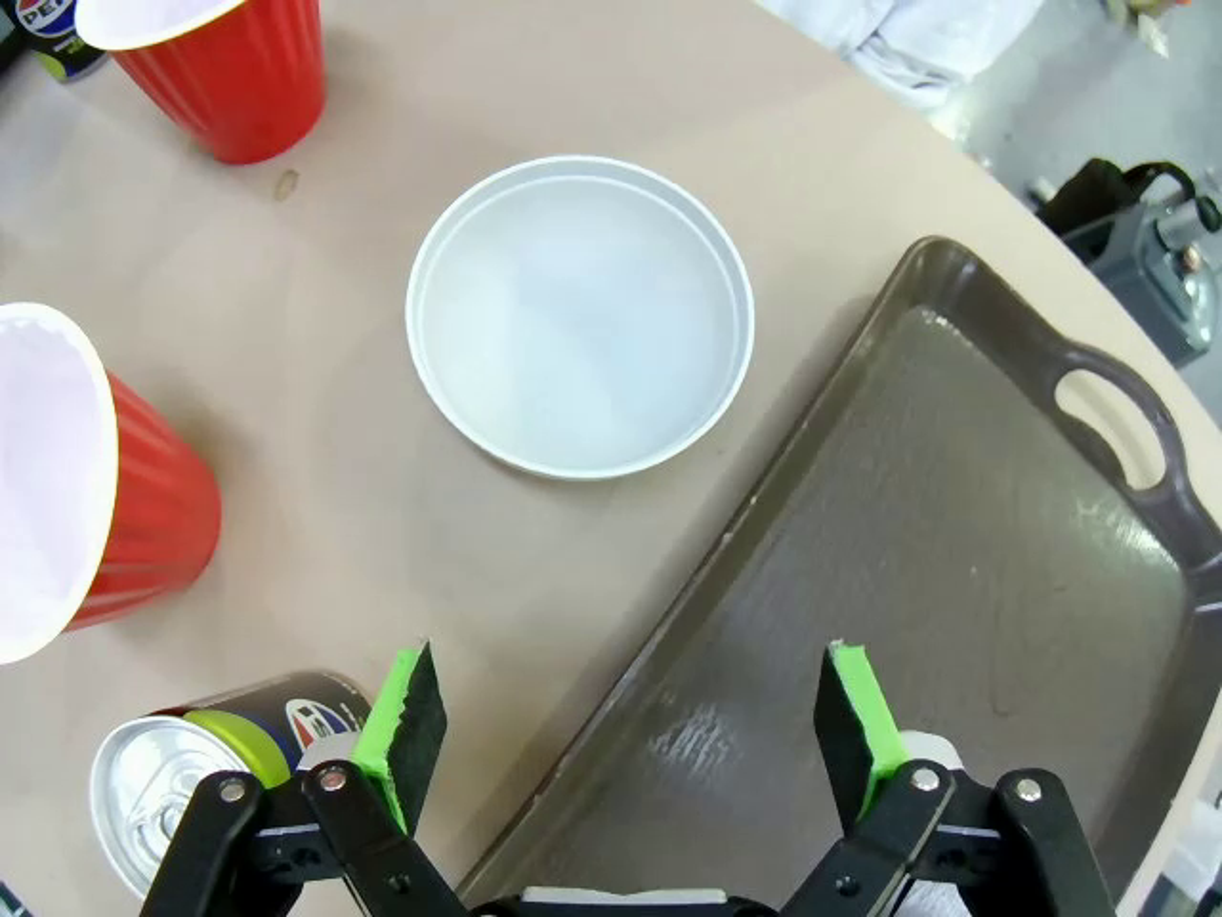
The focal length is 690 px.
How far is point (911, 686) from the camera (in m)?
0.256
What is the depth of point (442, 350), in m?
0.229
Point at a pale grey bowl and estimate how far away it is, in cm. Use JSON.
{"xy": [577, 316], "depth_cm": 26.3}
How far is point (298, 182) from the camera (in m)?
0.261
